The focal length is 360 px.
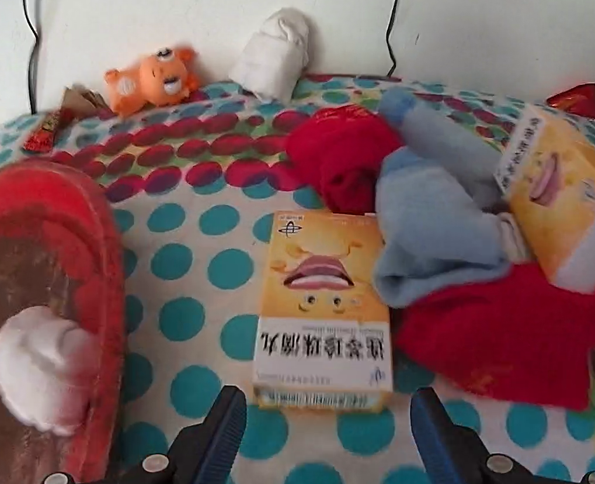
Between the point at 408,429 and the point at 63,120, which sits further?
the point at 63,120

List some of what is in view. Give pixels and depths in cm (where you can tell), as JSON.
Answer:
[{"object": "red tray", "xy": [100, 256]}, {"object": "yellow medicine box", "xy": [324, 303], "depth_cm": 13.7}, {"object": "orange toy", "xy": [152, 78], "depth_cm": 27.7}, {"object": "rolled white sock", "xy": [41, 367], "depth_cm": 10.5}, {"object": "rolled white cloth", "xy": [275, 51], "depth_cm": 26.5}]

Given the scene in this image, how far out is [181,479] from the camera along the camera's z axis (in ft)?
0.212

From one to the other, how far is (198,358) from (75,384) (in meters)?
0.059

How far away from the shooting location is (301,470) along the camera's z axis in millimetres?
120

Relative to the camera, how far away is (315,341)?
12.6 centimetres

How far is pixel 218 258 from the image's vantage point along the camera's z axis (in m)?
0.191

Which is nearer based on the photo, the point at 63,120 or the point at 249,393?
the point at 249,393

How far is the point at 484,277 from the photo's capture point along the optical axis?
4.47 inches

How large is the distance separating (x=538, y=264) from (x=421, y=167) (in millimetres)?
67

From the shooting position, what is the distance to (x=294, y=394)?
0.393ft

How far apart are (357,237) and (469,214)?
0.054 meters

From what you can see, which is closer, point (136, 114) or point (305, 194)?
point (305, 194)

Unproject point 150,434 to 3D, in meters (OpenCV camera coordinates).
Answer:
(-0.066, 0.080, 0.130)

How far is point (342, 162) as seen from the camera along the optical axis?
0.164 meters

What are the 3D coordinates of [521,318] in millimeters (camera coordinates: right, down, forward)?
(82, 26, 112)

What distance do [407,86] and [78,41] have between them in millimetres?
332

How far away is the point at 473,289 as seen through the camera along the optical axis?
0.377 ft
